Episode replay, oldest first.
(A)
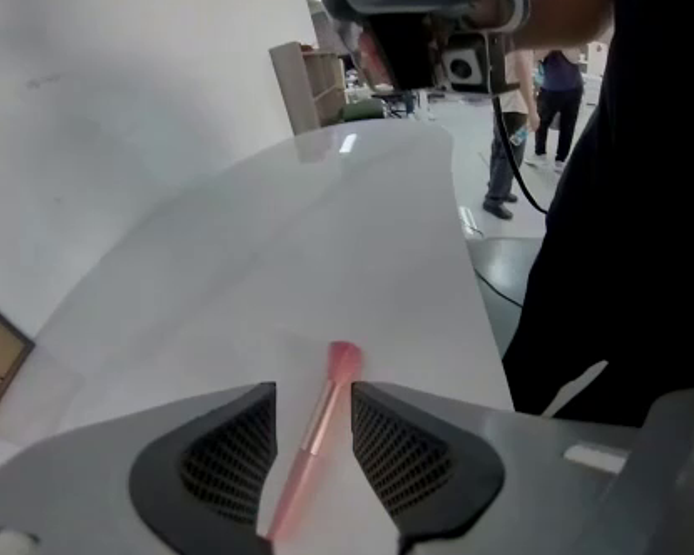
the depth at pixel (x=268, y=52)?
82.0 cm
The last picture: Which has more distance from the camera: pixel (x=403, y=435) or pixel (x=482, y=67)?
pixel (x=482, y=67)
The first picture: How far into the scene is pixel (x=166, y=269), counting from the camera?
27.8 cm
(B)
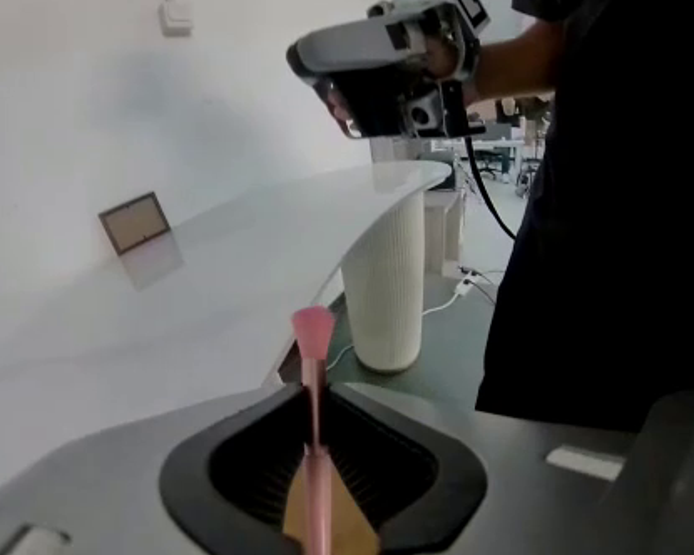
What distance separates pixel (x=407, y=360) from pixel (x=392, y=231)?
49.2 cm
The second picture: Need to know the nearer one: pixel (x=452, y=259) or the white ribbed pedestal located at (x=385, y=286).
the white ribbed pedestal located at (x=385, y=286)
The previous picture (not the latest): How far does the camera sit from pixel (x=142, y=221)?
41.1 cm
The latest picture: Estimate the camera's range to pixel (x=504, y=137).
308.7 cm
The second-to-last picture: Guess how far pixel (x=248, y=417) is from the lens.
8.6 cm
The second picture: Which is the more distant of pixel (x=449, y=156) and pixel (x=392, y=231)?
pixel (x=449, y=156)
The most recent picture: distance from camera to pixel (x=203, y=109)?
58.2 cm
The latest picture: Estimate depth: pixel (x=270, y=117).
78.8 cm
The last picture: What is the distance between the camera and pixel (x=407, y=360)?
88.9 cm
